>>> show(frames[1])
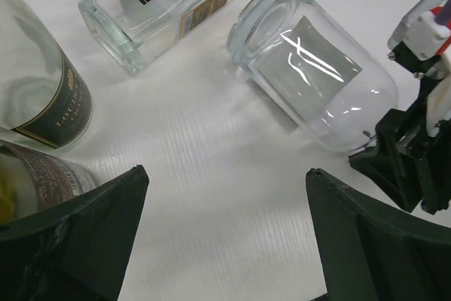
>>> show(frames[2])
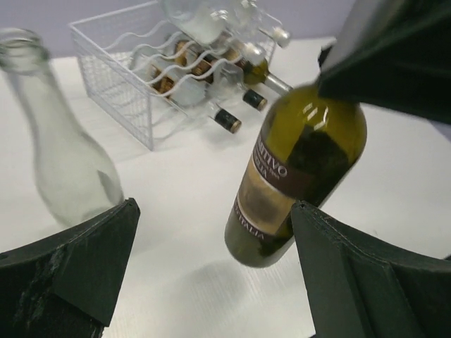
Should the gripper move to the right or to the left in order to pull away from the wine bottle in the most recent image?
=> left
